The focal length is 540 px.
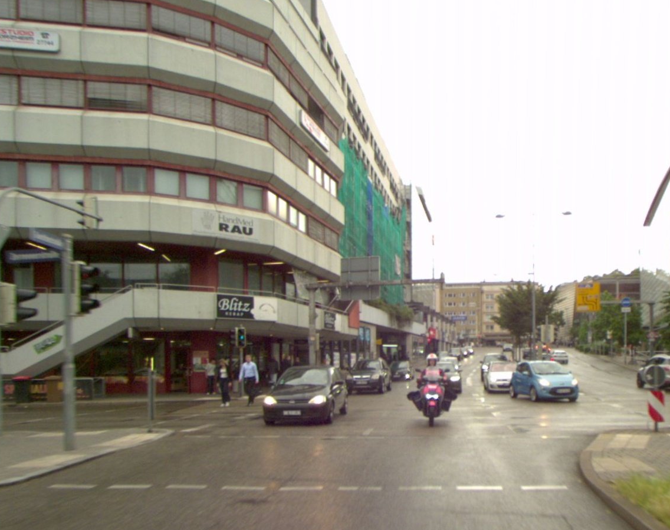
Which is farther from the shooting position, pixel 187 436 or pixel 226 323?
pixel 226 323

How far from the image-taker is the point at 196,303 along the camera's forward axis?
973 inches

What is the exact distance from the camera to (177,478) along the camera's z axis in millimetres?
7615

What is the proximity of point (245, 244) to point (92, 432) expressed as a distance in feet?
46.1

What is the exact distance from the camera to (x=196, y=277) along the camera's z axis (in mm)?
27152

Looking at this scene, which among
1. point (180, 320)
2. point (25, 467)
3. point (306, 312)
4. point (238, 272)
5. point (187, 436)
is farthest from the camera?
point (306, 312)

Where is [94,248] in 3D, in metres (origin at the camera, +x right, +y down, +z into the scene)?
(-10.33, -0.46, 26.27)

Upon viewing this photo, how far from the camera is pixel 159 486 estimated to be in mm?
7249

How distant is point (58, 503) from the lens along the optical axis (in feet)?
21.7

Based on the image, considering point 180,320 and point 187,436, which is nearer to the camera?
point 187,436

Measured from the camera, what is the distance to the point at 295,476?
24.4ft

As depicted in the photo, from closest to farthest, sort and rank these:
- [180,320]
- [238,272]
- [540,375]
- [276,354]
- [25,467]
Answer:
[25,467]
[540,375]
[180,320]
[238,272]
[276,354]

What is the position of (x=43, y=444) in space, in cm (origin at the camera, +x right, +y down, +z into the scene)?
(-566, 360, 1116)

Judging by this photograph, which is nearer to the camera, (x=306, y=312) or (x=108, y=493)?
(x=108, y=493)

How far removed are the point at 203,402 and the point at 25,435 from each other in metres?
10.4

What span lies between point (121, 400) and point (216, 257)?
7.81 meters

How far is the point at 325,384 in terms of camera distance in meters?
14.3

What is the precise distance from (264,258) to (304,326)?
162 inches

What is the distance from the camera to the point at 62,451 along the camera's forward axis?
9.10m

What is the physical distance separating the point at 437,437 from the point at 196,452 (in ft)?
15.4

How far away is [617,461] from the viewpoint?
7135 mm

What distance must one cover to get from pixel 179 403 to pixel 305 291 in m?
10.3

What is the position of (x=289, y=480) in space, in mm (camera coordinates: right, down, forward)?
(-621, 2963, 7198)
